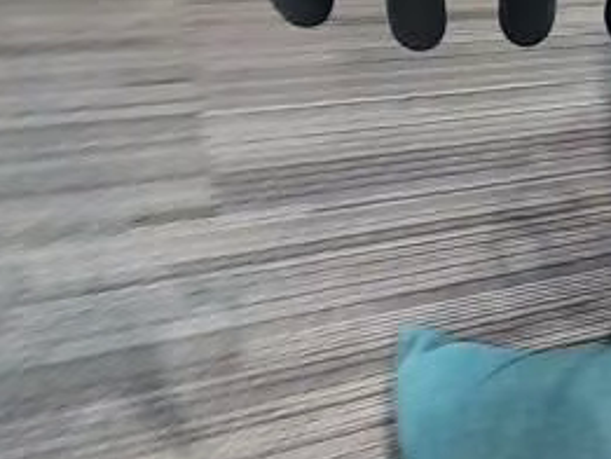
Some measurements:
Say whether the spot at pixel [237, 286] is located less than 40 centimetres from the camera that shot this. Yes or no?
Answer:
no
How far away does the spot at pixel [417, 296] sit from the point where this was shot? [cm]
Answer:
60.7
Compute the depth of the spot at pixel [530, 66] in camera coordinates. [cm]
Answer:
65.0
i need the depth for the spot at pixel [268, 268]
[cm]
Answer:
61.2
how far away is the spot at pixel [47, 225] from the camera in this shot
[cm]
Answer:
62.2
